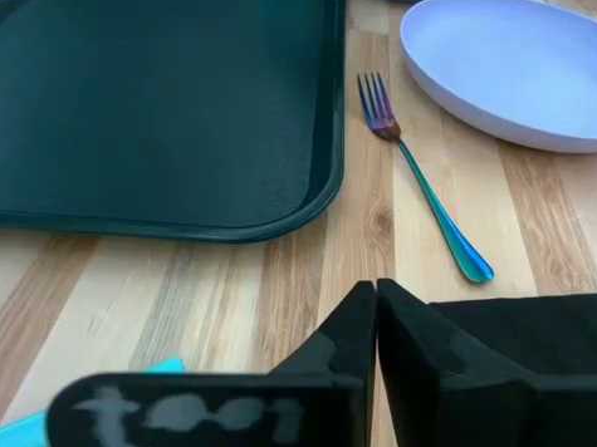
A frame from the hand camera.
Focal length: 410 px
**Question:** Guess how far the surface at <153, 240> is from the lens.
**Answer:** 249 millimetres

**Question:** What is the direct line distance between the surface at <28, 414> and the surface at <153, 240>?
**Answer:** 101 millimetres

**Question:** In terms of distance from the camera, does the surface at <336, 327> exceed the surface at <28, 414>? Yes or no?
**Answer:** No

**Question:** What's the depth to the surface at <502, 201>?
**Answer:** 276 millimetres

**Question:** Let me know the depth of the surface at <543, 355>.
**Answer:** 201 millimetres

**Question:** Camera distance of the surface at <174, 329>?
**Answer:** 214 millimetres

**Question:** How far into the scene is the surface at <215, 404>, counting from the camera?
**Answer:** 35 millimetres

